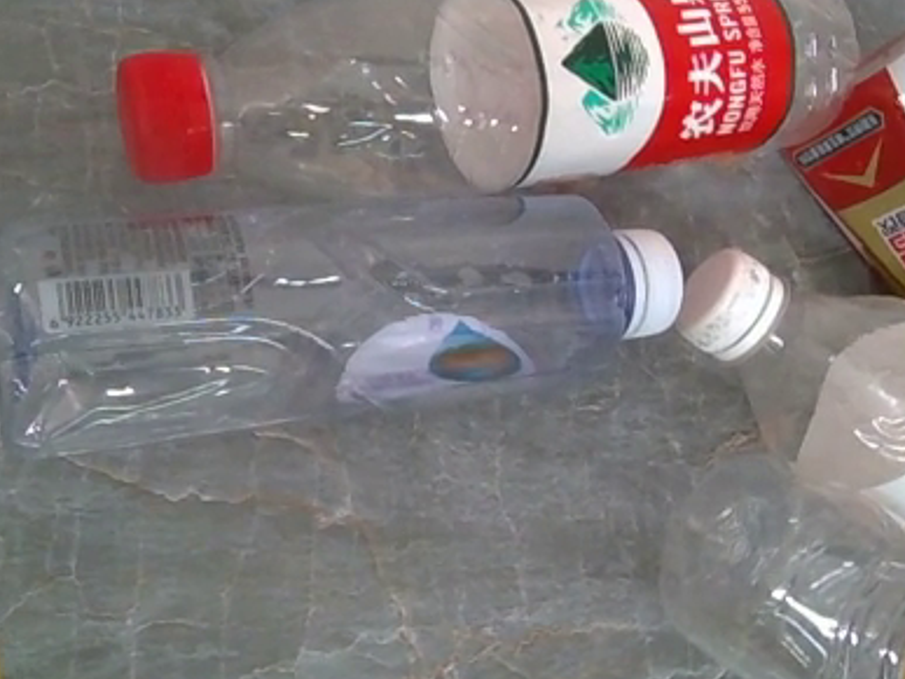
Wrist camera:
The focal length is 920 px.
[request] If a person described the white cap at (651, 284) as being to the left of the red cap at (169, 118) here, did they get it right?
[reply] no
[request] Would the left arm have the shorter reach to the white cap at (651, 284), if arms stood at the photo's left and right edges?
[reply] no
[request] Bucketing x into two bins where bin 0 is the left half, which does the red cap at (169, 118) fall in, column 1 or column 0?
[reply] column 0
